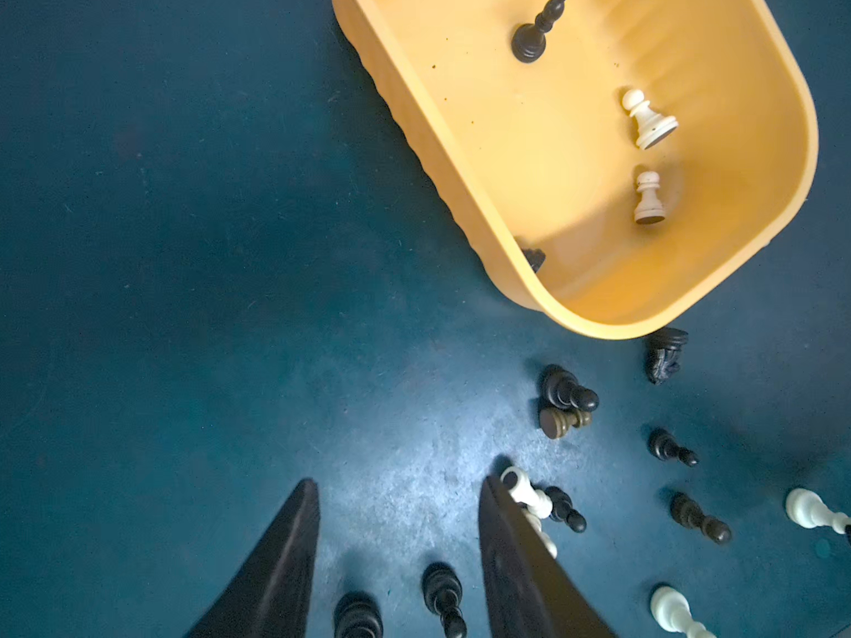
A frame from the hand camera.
1. Should a gripper that must stay clear of the black pawn seen at [687, 514] avoid moving right from the dark pawn seen at [529, 39], as seen by the camera?
yes
2. Explaining to a person looking back at the camera: is the black pawn seen at [687, 514] on their right or left relative to the dark pawn seen at [529, 39]?
left
